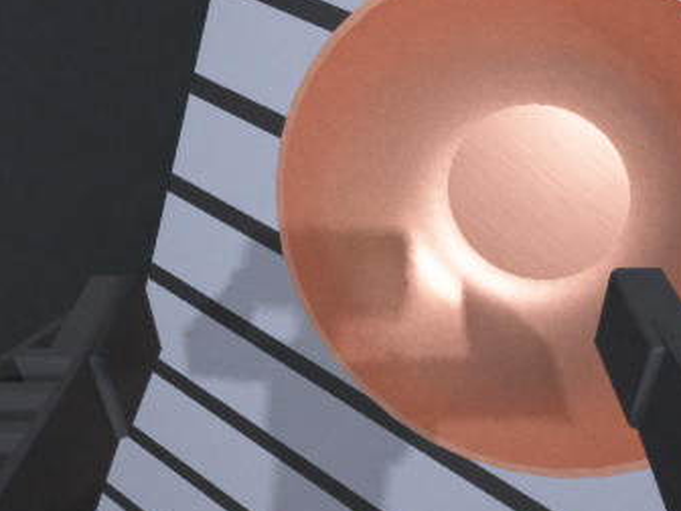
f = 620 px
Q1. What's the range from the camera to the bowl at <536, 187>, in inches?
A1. About 8.4 inches.

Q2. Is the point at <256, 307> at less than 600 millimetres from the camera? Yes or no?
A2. yes

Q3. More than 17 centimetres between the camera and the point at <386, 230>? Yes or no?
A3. yes

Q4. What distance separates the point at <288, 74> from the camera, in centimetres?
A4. Approximately 24.9 centimetres.

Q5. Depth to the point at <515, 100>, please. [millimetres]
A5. That's 205 millimetres.

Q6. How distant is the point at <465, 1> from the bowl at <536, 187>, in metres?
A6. Close to 0.071 metres.

